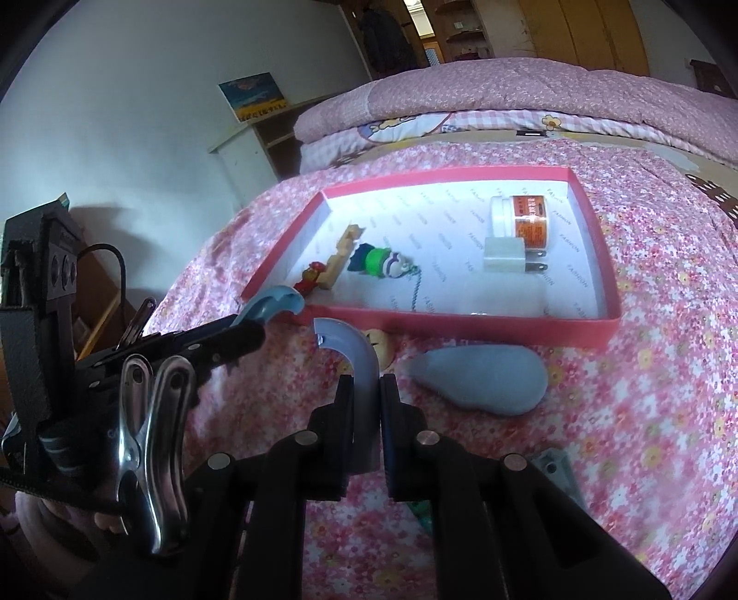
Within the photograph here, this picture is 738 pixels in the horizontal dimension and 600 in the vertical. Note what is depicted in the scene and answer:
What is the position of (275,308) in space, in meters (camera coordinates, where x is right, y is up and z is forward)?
(-0.057, 0.001, 0.166)

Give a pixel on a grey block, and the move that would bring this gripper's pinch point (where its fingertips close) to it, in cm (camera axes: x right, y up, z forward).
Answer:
(556,471), offset (8.7, -3.9, -3.3)

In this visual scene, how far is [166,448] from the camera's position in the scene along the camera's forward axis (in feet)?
0.187

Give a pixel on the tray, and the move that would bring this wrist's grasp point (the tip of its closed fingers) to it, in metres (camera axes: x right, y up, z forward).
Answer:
[595, 231], offset (0.157, 0.092, 0.017)

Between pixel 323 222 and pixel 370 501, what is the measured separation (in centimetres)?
29.2

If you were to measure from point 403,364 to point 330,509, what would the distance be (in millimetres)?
100

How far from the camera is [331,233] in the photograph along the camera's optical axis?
0.301 meters

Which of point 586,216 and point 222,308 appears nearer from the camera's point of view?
point 586,216

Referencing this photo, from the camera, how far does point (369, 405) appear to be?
11.0 centimetres

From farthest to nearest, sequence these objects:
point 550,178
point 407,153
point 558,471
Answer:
point 407,153 → point 550,178 → point 558,471

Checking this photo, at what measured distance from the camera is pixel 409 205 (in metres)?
0.284

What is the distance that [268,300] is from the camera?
0.536 feet

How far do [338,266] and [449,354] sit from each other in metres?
0.136

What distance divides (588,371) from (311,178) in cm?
54.3

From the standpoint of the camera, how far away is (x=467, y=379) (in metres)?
0.141

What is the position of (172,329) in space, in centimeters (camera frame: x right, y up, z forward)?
(-26.3, -2.6, 31.3)

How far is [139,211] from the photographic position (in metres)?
0.979

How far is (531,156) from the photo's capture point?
33.6 cm

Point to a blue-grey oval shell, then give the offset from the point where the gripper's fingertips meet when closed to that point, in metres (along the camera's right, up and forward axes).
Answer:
[480,379], offset (0.057, 0.000, 0.010)

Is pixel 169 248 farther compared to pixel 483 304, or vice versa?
pixel 169 248
